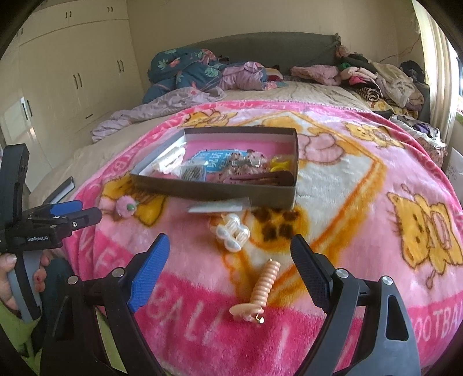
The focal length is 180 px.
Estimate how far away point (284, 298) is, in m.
0.157
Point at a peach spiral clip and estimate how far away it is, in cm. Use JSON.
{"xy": [262, 291], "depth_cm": 15.9}
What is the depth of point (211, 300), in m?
0.169
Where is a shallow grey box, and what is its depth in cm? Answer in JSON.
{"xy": [214, 189], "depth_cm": 25.6}
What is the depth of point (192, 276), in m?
0.192
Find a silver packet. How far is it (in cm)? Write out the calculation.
Location: (218, 207)
Opposite edges: (188, 210), (250, 204)
Span in the image = sqrt((250 - 188)^2 + (210 - 204)^2) = 62 px
Physical span: about 8.2 cm
Distance = focal length * physical span / span in the image = 180 * 8.2 / 62 = 23.8 cm
